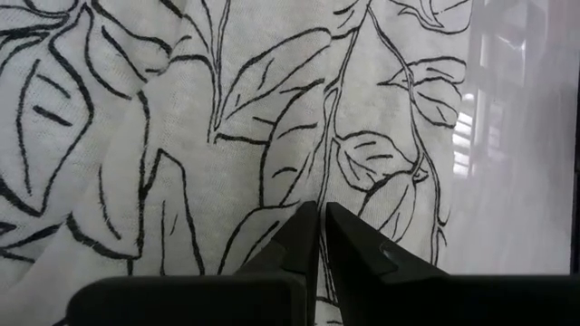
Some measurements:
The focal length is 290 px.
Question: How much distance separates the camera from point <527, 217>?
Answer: The depth is 17.3 centimetres.

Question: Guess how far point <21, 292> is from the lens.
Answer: Approximately 7.6 centimetres.

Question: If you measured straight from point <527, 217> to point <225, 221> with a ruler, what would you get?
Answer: Close to 18.1 centimetres.

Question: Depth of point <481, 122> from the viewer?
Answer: 15.7 centimetres, roughly.

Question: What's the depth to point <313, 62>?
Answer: It's about 10.9 centimetres away.

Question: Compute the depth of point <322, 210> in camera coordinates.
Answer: That's 10.6 centimetres.

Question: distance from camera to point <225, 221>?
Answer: Looks like 9.4 centimetres.

